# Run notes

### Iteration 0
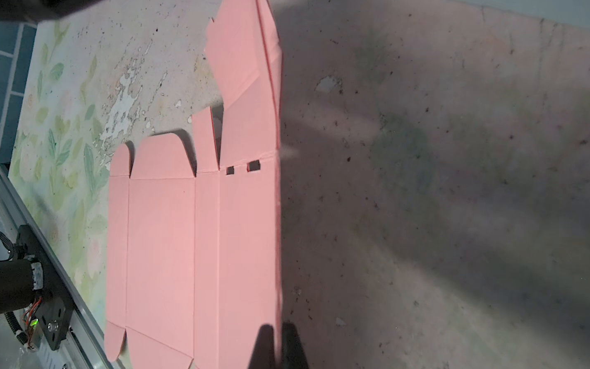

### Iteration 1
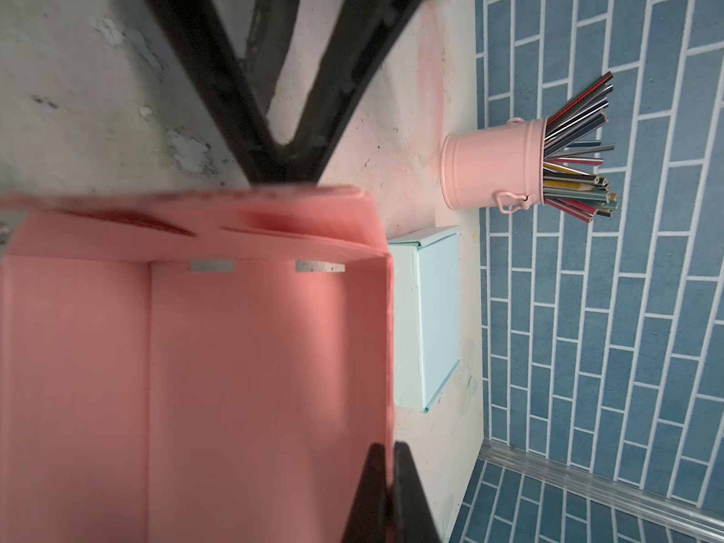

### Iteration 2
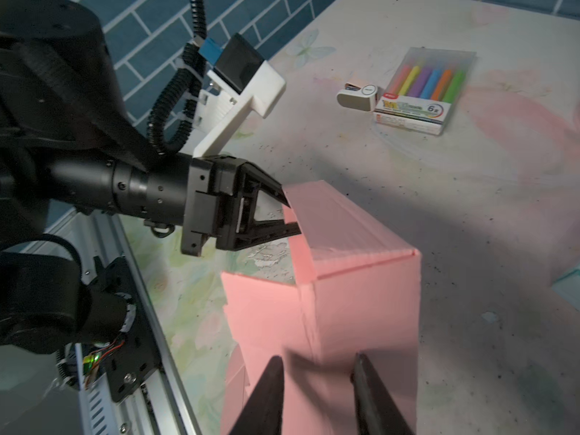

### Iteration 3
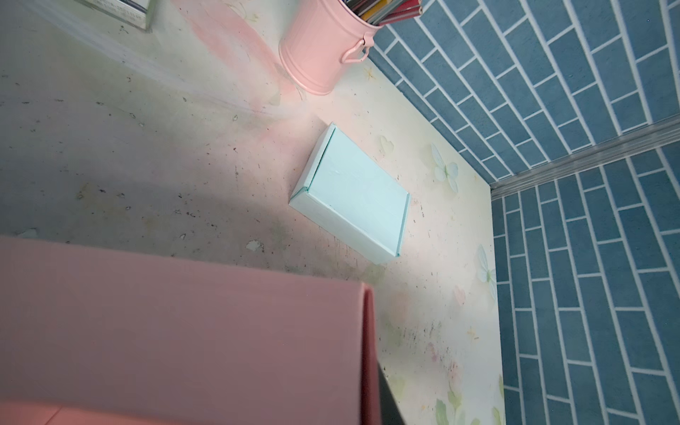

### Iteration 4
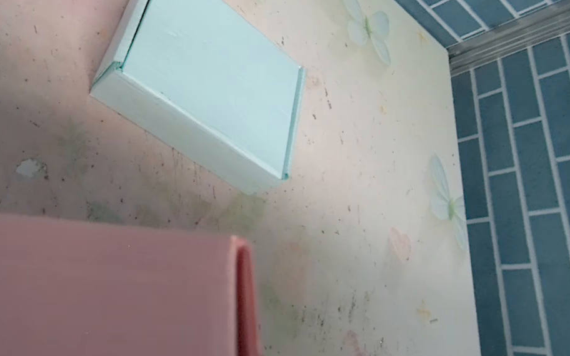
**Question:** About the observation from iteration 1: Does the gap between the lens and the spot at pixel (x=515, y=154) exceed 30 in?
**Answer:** No.


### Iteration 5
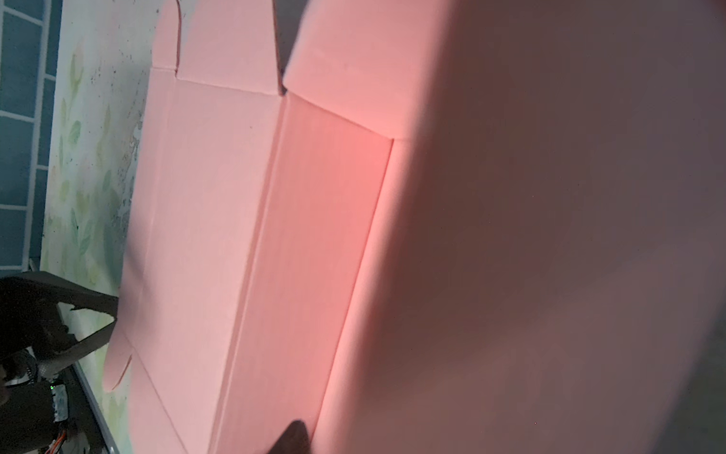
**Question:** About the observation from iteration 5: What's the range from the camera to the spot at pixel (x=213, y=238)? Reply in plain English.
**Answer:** The camera is 5.0 in from the spot at pixel (x=213, y=238).

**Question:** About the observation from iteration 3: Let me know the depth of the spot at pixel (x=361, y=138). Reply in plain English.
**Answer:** The depth is 15.6 in.

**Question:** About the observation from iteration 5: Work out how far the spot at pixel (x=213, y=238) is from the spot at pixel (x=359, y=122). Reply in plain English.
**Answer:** Straight line: 2.9 in.

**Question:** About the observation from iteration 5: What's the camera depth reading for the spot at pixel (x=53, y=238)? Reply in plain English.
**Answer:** Depth: 18.8 in.

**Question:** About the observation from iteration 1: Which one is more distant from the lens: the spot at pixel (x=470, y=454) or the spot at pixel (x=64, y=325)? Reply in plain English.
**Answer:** The spot at pixel (x=470, y=454) is further.

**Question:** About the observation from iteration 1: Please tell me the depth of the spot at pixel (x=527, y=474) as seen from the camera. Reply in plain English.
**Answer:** About 25.8 in.

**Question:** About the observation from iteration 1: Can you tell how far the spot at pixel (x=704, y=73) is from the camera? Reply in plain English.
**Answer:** About 14.6 in.

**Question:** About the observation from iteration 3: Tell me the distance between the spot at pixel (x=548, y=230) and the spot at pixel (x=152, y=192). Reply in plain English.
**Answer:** Close to 30.1 in.

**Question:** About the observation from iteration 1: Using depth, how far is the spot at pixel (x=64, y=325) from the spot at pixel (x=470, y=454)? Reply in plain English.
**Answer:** Looks like 26.2 in.

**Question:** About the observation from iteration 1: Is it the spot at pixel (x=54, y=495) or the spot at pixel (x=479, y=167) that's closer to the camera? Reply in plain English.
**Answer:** Going with the spot at pixel (x=54, y=495).

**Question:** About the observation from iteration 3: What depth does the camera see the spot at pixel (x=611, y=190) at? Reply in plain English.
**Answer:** Roughly 20.6 in.

